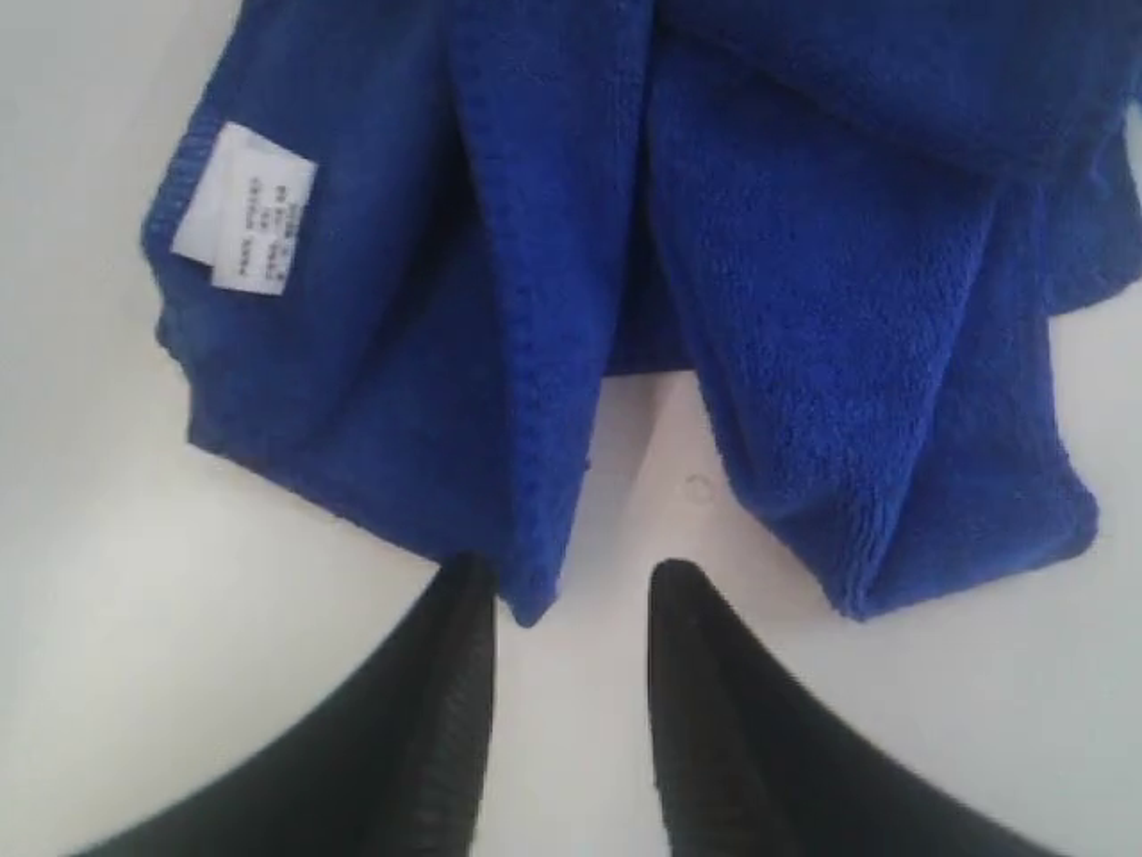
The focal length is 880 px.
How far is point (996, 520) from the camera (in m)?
0.152
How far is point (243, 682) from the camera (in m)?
0.179
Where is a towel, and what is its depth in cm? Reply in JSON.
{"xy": [712, 266], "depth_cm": 15.7}
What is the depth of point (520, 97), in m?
0.153
